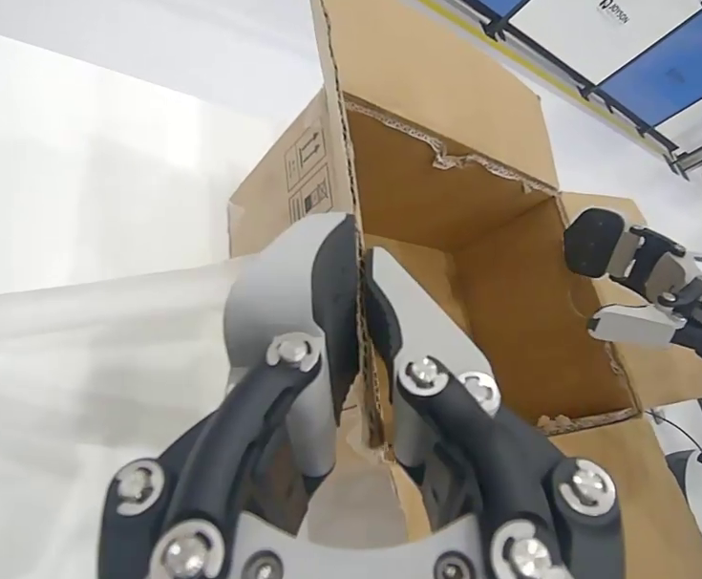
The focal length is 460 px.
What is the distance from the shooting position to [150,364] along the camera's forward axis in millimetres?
326

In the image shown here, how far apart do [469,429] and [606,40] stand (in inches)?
159.65

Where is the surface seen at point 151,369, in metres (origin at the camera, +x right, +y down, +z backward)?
(-0.140, 0.056, -0.325)

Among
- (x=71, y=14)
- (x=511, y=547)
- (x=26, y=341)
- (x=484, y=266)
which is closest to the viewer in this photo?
(x=511, y=547)

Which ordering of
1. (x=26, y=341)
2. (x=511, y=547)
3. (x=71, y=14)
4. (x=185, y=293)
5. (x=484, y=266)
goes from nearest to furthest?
(x=511, y=547) < (x=26, y=341) < (x=185, y=293) < (x=484, y=266) < (x=71, y=14)

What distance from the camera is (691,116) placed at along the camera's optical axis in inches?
172.21

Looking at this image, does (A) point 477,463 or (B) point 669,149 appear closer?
(A) point 477,463

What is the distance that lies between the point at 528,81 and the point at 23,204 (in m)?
3.33

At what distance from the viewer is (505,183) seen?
1.396 ft

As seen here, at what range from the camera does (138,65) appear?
1.15 m

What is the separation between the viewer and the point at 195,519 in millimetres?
70

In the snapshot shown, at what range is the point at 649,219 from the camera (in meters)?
3.42

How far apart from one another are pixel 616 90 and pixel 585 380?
4.31m

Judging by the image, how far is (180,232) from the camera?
37.5cm

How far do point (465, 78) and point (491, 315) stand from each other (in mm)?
249

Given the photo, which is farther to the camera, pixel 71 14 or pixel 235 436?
pixel 71 14

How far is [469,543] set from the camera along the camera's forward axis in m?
0.07

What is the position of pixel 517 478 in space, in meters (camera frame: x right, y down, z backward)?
(0.026, 0.030, -0.074)

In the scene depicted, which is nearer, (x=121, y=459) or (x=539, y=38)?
(x=121, y=459)

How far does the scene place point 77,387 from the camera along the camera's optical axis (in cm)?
29.5

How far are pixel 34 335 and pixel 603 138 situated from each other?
4155 mm

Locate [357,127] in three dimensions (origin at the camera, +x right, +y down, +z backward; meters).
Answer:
(0.005, -0.121, -0.332)

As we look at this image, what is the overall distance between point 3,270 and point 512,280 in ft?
1.46
